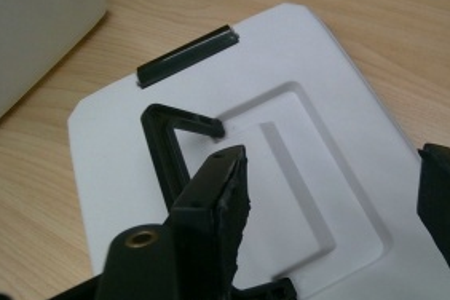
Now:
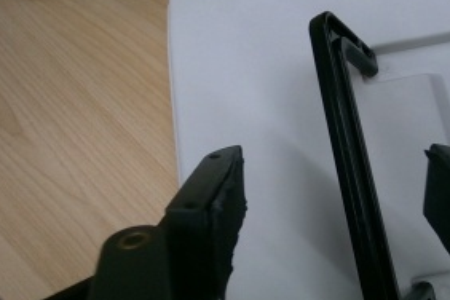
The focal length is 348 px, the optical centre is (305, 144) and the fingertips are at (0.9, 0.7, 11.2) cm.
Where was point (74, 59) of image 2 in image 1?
[7, 190]
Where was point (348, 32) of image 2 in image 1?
[179, 112]
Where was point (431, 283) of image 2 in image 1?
[292, 276]
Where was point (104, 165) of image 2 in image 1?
[37, 267]
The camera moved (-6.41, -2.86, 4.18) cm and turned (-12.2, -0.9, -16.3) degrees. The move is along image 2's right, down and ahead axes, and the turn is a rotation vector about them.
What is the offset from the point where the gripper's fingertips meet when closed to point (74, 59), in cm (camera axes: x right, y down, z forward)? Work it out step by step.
In image 1: (7, 190)
Lens distortion: small
Without the rotation = (7, 190) rotated by (12.2, 0.9, 16.3) degrees = (20, 31)
Shift in x = 20 − 74 = -54 px
Pixels from centre = 20 − 305 = -285 px
Depth = (focal length × move right − pixels from centre × move ahead) / shift = (348 × (-6.41) − (-285) × 4.18) / (-54) = (-2230.68 − (-1191.3)) / (-54) = -1039.38 / (-54) = 19.2 cm
Right of the camera ≈ -12.9 cm
Down from the camera ≈ -4.8 cm
From the fingertips = (right, down, depth) − fingertips = (-12.9, -4.8, 19.2) − (0.9, 0.7, 11.2) = (-13.8, -5.5, 8.0) cm
Between the fingers? no
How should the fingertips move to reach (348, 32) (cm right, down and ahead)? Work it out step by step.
In image 1: (179, 112)
Lens distortion: small
Without the rotation = (179, 112) rotated by (12.2, 0.9, 16.3) degrees = (204, 0)
Shift in x = 204 − 348 = -144 px
Pixels from centre = 204 − 305 = -101 px
Depth = (focal length × move right − pixels from centre × move ahead) / shift = (348 × (-6.41) − (-101) × 4.18) / (-144) = (-2230.68 − (-422.18)) / (-144) = -1808.5 / (-144) = 12.6 cm
Right of the camera = (x − centre x) × depth / focal length = (348 − 305) × 12.6 / 348 = 1.6 cm
Down from the camera = (y − centre y) × depth / focal length = (32 − 144) × 12.6 / 348 = -4.1 cm
From the fingertips = (right, down, depth) − fingertips = (1.6, -4.1, 12.6) − (0.9, 0.7, 11.2) = (0.7, -4.8, 1.4) cm
Between the fingers? no
